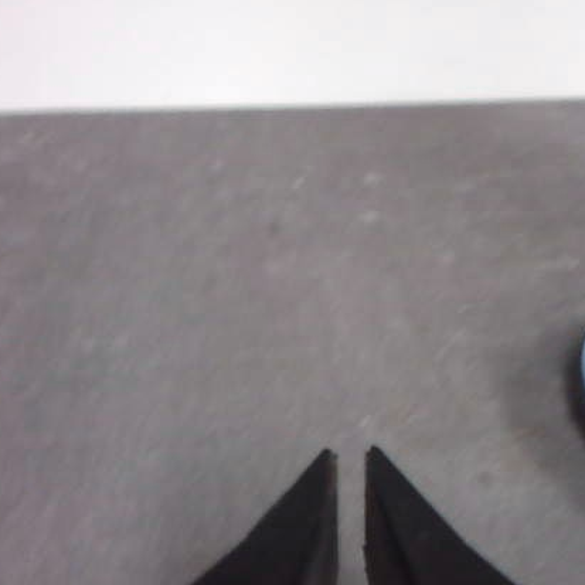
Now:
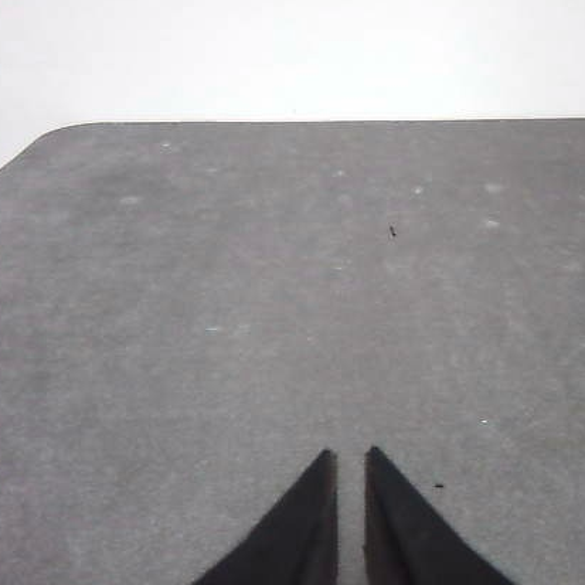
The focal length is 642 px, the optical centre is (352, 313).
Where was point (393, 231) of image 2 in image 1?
[273, 228]
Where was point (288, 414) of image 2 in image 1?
[171, 430]
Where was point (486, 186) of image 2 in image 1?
[364, 176]
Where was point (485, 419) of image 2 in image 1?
[366, 418]
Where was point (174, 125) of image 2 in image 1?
[37, 115]
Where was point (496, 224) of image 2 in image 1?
[374, 217]
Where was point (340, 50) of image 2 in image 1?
[212, 35]
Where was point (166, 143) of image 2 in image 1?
[28, 136]
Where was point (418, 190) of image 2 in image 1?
[298, 183]
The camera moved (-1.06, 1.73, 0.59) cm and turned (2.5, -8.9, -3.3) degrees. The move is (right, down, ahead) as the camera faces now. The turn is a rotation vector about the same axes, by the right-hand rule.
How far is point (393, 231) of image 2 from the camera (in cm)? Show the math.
Match in image 1: (273, 228)
Lens distortion: small
With the camera's turn undone = (273, 228) rotated by (-2.5, 8.9, 3.3) degrees = (377, 255)
Disparity in y = 255 - 231 = 24 px
Pixels from centre = 255 - 313 = -58 px
Depth = (focal length * move down - pixels from centre * move ahead) / disparity = (642 * 1.73 - (-58) * 0.59) / 24 = (1110.66 - (-34.22)) / 24 = 1144.88 / 24 = 47.7 cm
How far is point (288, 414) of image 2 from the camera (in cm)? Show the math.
Match in image 1: (171, 430)
Lens distortion: small
With the camera's turn undone = (171, 430) rotated by (-2.5, 8.9, 3.3) degrees = (267, 447)
Disparity in y = 447 - 414 = 33 px
Pixels from centre = 447 - 313 = 134 px
Depth = (focal length * move down - pixels from centre * move ahead) / disparity = (642 * 1.73 - 134 * 0.59) / 33 = (1110.66 - 79.06) / 33 = 1031.6 / 33 = 31.3 cm
